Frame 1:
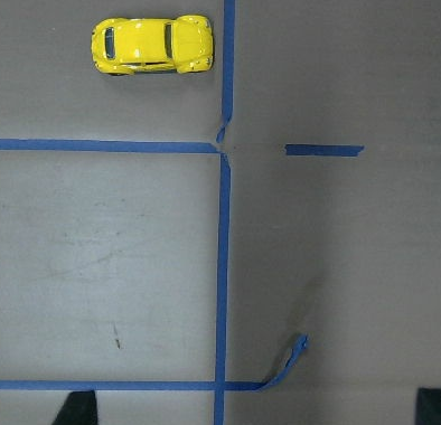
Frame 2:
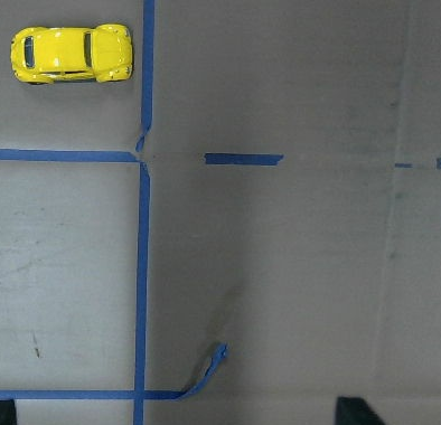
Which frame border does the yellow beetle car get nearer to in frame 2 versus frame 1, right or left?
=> Left
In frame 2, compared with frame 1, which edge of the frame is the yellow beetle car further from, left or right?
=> Right
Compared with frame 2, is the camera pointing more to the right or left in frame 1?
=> Left
